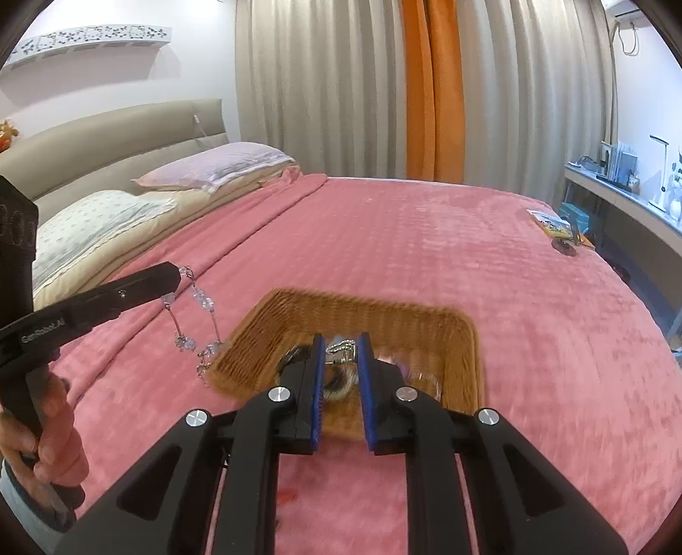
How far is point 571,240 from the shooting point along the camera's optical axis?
63.4 cm

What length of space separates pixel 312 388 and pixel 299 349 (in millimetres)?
214

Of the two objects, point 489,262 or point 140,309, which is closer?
point 140,309

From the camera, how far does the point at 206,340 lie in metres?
0.384

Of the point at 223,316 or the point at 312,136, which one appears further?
the point at 312,136

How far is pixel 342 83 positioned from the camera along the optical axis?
5.196 ft

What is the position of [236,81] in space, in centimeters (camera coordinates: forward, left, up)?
(173.3, 90.0, 168.1)

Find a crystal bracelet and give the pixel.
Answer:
(195, 309)

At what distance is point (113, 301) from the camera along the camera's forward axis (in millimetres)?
106

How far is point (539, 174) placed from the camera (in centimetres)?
148.2

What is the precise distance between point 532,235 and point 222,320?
0.864 m

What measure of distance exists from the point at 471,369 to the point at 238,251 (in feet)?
1.942

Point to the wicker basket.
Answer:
[457,339]

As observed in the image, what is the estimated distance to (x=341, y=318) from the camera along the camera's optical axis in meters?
0.372

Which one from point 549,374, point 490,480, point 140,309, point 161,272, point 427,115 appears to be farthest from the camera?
point 427,115

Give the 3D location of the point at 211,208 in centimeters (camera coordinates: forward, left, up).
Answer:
(84.5, 45.5, 24.3)

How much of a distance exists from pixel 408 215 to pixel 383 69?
139.4 cm

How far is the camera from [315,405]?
7.8 centimetres

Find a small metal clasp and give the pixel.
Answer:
(341, 346)

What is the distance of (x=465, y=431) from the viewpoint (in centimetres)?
6.5
